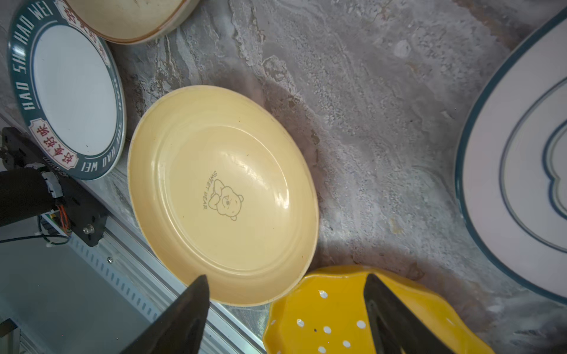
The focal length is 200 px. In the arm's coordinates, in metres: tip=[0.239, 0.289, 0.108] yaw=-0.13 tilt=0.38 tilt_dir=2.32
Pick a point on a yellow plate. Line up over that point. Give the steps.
Yellow plate: at (223, 196)
Going straight down, the gripper lands at: (309, 218)
Offset right in the picture ≈ -0.094 m
Offset up in the picture ≈ 0.001 m
Picture right, in the arm's axes = (cos(yaw), sin(yaw)) = (cos(-0.13), sin(-0.13)) = (0.992, -0.130)
Picture up, in the arm's axes = (-sin(yaw), cos(yaw)) = (0.130, 0.992)
Move = offset right × picture right + offset up × picture up = -0.094 × (0.992, -0.130) + 0.001 × (0.130, 0.992) = (-0.093, 0.013) m
Goal = tip + move = (0.239, 0.289) + (-0.093, 0.013) = (0.146, 0.302) m
Distance to move = √((-0.093)² + 0.013²) = 0.094 m
Lined up already (within 0.02 m)? 0.094 ≥ 0.02, so no
